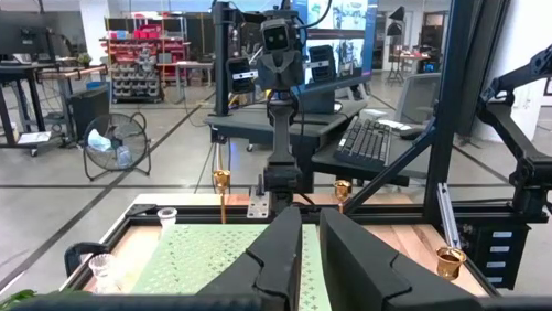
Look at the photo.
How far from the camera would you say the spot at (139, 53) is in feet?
In this image, the depth of the spot at (139, 53) is roughly 13.4 feet.
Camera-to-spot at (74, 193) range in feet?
In camera coordinates, the spot at (74, 193) has a depth of 8.3 feet.
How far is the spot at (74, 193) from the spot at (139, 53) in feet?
The spot at (139, 53) lies at a distance from the spot at (74, 193) of about 7.0 feet.
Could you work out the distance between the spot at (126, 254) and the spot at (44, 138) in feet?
A straight line from the spot at (126, 254) to the spot at (44, 138) would be 9.9 feet long.
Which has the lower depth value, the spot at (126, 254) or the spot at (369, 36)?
Of the two, the spot at (126, 254) and the spot at (369, 36), the one nearest the camera is the spot at (126, 254).
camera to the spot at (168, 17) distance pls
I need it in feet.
The depth of the spot at (168, 17) is 14.0 feet.
